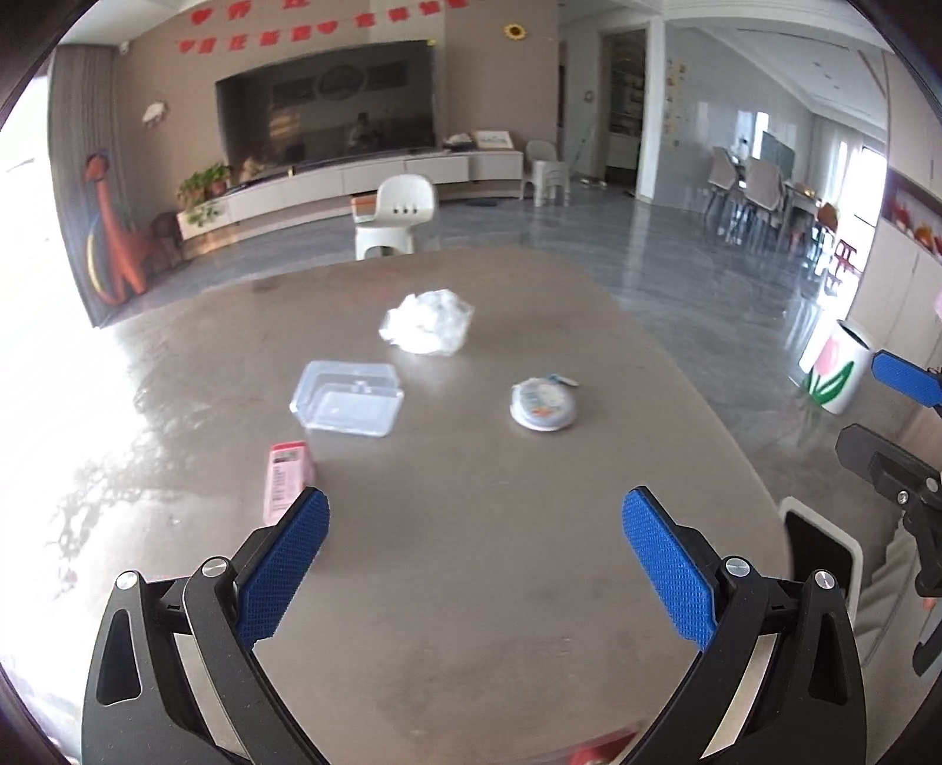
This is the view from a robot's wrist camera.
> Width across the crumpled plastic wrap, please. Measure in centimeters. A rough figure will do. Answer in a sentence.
The estimated width of the crumpled plastic wrap is 8cm.
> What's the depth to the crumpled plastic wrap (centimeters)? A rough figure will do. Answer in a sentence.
Looking through the camera, the crumpled plastic wrap is about 34cm away.
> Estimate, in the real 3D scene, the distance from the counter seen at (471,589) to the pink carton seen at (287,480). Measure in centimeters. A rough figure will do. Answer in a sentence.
distance from the counter to the pink carton is roughly 14cm
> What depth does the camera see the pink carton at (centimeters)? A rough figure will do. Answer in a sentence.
The depth of the pink carton is 22cm.
